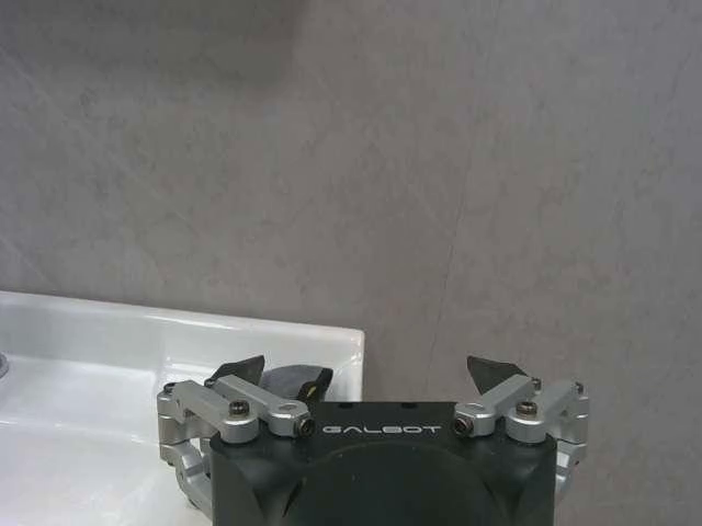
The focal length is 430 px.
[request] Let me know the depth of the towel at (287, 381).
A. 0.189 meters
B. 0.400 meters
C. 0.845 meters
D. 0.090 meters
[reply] B.
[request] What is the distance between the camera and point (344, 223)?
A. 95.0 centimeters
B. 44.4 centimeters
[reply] B.
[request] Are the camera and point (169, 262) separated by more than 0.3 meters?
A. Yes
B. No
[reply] A.
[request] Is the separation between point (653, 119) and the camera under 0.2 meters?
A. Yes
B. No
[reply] B.
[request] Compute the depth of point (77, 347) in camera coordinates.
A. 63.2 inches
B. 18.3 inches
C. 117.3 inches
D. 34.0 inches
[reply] B.
